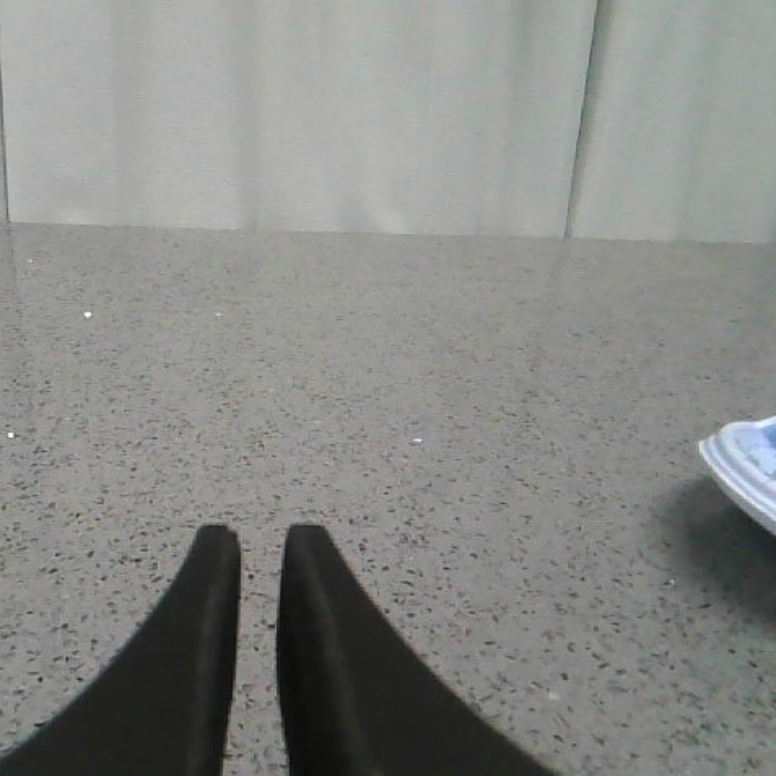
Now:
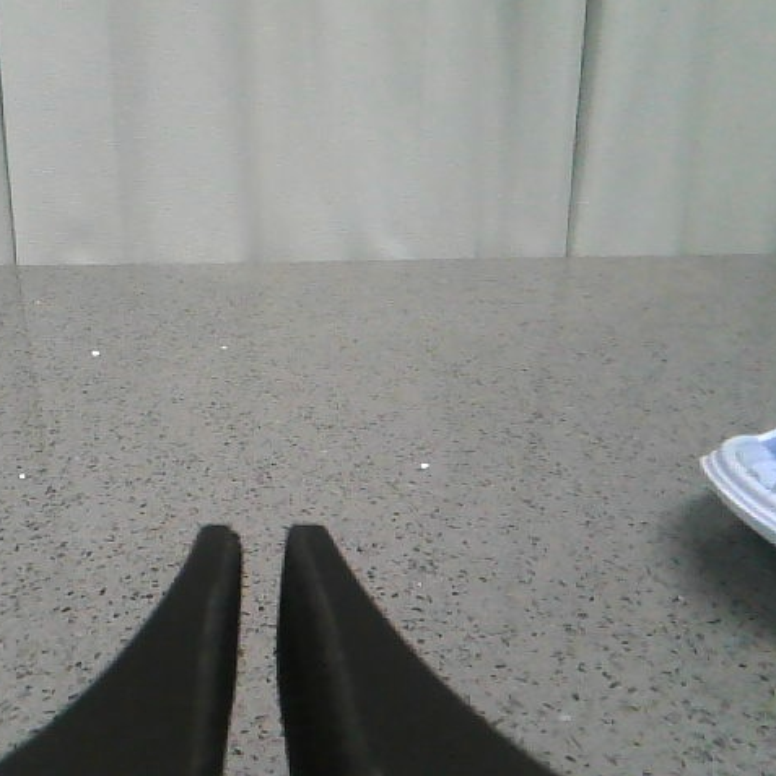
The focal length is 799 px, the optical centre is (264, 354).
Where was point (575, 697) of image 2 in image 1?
[563, 676]
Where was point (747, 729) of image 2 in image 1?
[735, 715]
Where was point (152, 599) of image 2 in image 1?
[140, 563]
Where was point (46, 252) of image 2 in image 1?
[40, 211]
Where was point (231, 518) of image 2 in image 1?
[223, 486]
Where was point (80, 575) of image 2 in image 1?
[68, 536]
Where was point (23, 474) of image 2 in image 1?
[11, 433]
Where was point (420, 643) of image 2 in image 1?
[410, 617]
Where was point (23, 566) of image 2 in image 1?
[10, 526]
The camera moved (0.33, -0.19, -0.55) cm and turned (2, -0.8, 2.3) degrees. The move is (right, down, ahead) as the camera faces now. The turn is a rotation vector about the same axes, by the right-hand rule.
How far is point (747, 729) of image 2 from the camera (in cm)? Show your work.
Same point in image 1: (735, 715)
Lens distortion: small
Without the rotation = (735, 715) rotated by (-2, 0.8, -2.3) degrees = (773, 732)
Disparity in x = 773 - 747 = 26 px
Pixels from centre = 773 - 264 = 509 px
Depth = (focal length * move right - pixels from centre * move ahead) / disparity = (799 * 0.33 - 509 * (-0.55)) / 26 = (263.67 - (-279.95)) / 26 = 543.62 / 26 = 20.9 cm
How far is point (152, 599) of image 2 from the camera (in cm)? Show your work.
Same point in image 1: (140, 563)
Lens distortion: small
Without the rotation = (140, 563) rotated by (-2, 0.8, -2.3) degrees = (159, 597)
Disparity in x = 159 - 152 = 7 px, too small to triangulate
Depth by eye: about 25.3 cm
